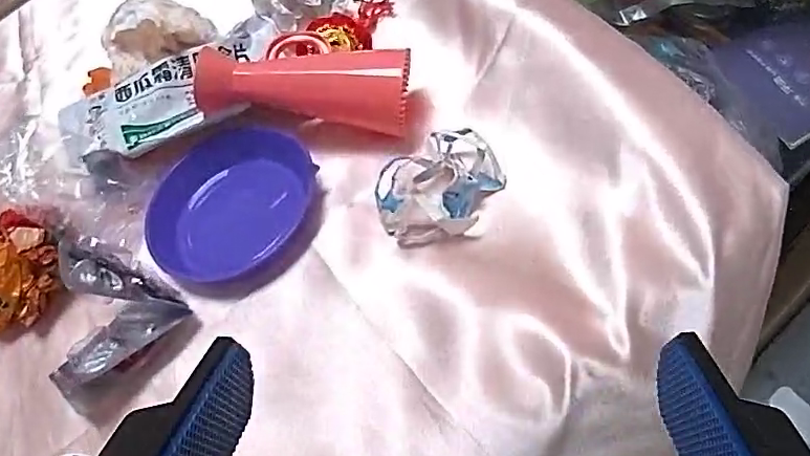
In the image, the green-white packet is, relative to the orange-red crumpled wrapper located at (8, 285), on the right.
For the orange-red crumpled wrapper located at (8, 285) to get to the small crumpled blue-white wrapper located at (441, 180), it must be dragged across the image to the right.
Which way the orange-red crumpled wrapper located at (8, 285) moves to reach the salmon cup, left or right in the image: right.
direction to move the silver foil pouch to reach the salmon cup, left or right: right
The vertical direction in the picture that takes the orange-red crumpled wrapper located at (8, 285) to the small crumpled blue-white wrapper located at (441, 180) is up.
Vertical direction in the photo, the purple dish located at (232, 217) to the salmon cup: up.
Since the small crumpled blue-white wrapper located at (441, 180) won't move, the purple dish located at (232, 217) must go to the right in the image to meet it.
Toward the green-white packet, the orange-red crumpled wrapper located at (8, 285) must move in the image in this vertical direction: up.
